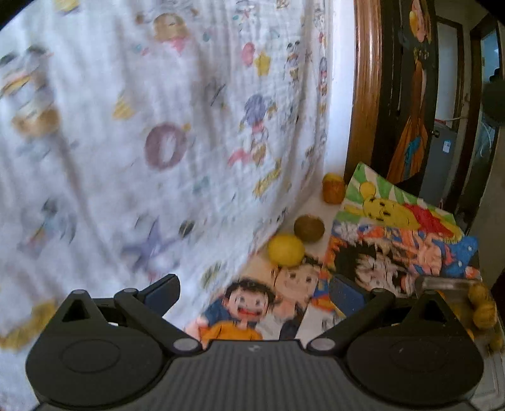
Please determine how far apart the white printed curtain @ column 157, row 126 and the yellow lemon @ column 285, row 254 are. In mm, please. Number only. 287
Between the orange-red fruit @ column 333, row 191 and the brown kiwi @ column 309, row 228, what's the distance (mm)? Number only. 188
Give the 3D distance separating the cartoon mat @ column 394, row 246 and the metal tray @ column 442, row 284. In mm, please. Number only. 136
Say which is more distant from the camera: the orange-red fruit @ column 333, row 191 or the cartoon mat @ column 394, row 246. orange-red fruit
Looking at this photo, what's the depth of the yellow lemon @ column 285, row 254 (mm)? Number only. 375
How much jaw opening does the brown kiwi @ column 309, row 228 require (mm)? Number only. 62
